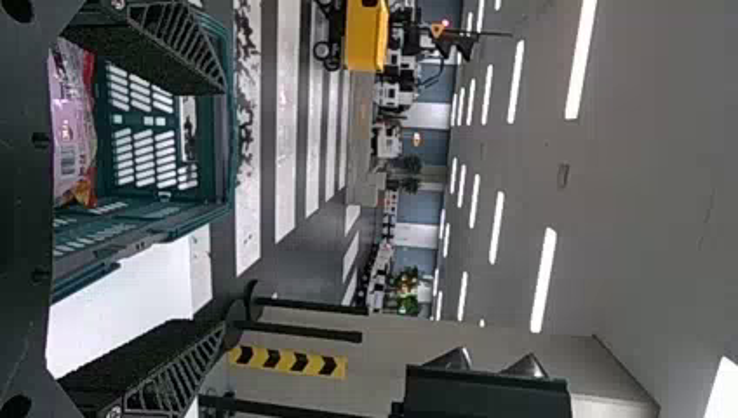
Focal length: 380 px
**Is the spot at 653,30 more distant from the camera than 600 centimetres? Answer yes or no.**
No

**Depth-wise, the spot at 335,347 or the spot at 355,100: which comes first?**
The spot at 335,347

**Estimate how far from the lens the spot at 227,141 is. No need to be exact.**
About 42 centimetres

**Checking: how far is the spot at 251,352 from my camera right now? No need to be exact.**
About 251 centimetres

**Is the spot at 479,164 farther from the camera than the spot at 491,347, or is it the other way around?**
The spot at 479,164

